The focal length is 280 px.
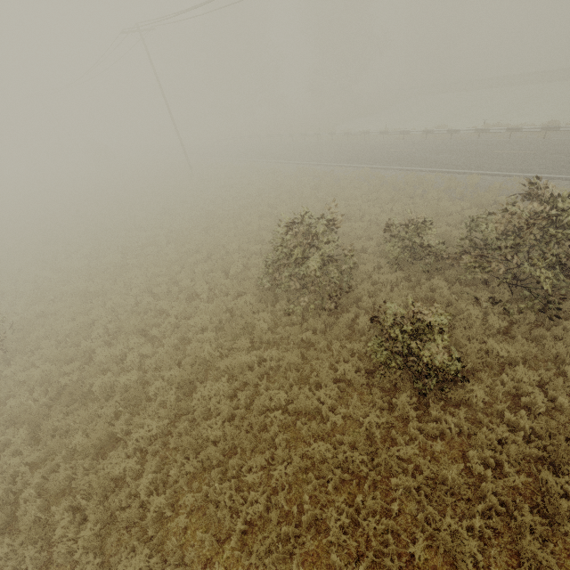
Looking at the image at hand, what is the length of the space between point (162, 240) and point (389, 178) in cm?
1478

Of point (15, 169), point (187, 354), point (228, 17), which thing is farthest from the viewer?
point (15, 169)

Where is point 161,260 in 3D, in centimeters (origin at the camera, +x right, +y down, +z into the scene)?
(-652, -129, 1506)

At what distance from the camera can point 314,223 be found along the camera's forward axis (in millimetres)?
9438

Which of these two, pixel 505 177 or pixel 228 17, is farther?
pixel 228 17

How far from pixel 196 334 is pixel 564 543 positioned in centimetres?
997

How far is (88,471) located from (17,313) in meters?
11.4

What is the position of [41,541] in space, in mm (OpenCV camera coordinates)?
(-5148, 5431, 6023)

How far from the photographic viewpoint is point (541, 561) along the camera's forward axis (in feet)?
15.2

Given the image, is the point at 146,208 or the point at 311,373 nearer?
the point at 311,373

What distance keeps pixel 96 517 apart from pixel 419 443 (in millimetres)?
6986

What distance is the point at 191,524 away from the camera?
5.86 m

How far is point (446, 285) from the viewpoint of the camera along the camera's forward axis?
377 inches

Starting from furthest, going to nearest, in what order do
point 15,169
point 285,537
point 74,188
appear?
1. point 15,169
2. point 74,188
3. point 285,537

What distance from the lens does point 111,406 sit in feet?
26.3

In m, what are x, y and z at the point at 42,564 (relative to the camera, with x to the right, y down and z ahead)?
(-4.89, 5.62, 5.74)

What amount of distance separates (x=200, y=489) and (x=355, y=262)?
745 centimetres

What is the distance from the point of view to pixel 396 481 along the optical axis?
18.4 ft

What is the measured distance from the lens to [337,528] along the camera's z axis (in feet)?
16.6

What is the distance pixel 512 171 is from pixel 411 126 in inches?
802

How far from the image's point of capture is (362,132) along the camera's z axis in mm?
28016

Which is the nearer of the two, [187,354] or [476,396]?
[476,396]
